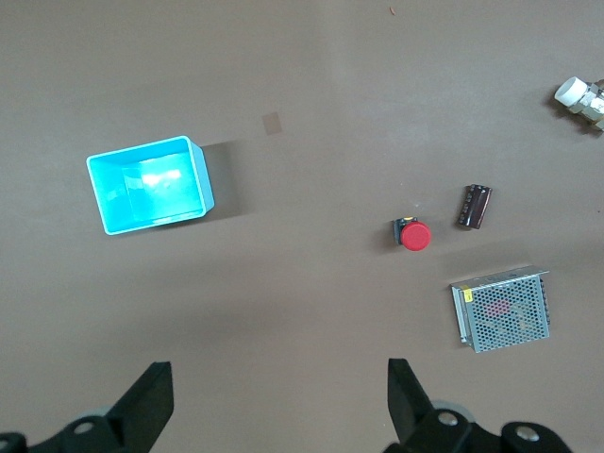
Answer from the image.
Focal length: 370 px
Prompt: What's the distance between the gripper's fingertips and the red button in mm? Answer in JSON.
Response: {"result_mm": 356}

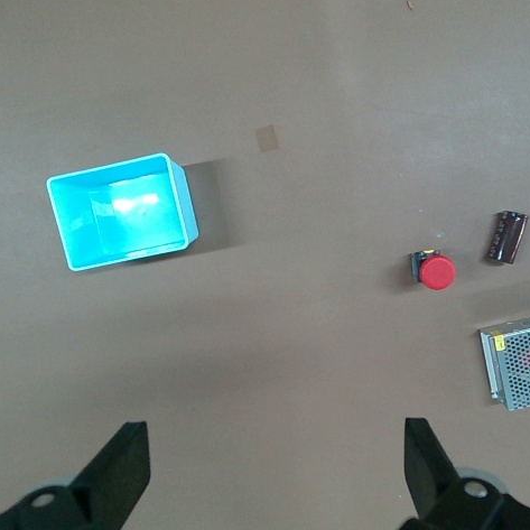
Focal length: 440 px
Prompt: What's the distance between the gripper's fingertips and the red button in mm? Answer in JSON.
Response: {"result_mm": 356}

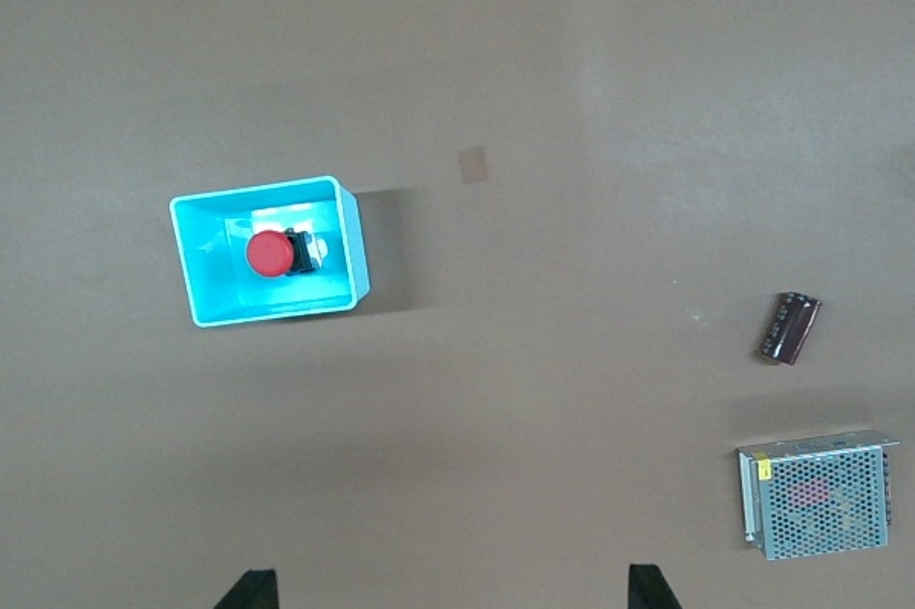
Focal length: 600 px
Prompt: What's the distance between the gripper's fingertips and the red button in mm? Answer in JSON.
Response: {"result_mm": 394}

